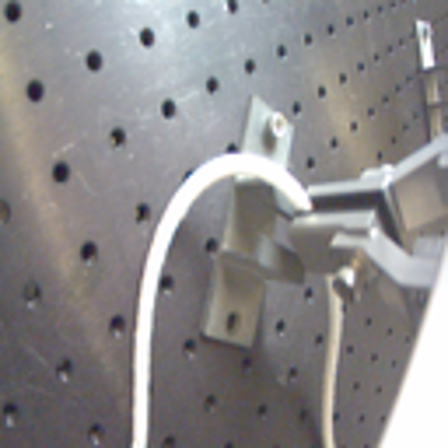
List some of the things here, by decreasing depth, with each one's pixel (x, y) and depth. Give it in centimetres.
- grey metal bracket: [250, 257], 14.4 cm
- white cable: [225, 166], 13.5 cm
- metal pegboard: [110, 106], 13.2 cm

